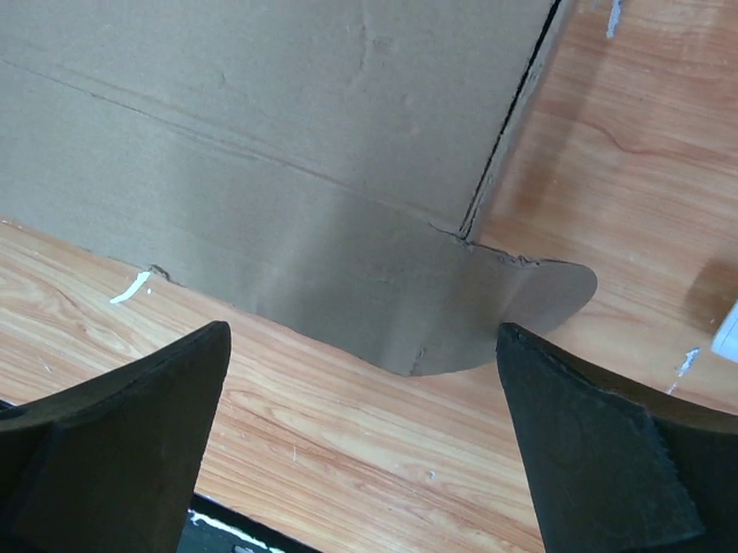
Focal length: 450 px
Looking through the camera, the spot at pixel (223, 90) is about 13.5 cm away.
In camera coordinates, the spot at pixel (235, 517) has a depth of 26.1 cm.
The distance of the spot at pixel (210, 167) from the spot at pixel (235, 517) is about 21.5 cm.
Between the spot at pixel (550, 135) and the spot at pixel (122, 362), the object deeper in the scene is the spot at pixel (122, 362).
Relative to the camera, the spot at pixel (527, 70) sits at a depth of 11.5 cm.
By my estimate, the spot at pixel (224, 509) is 26.2 cm from the camera.
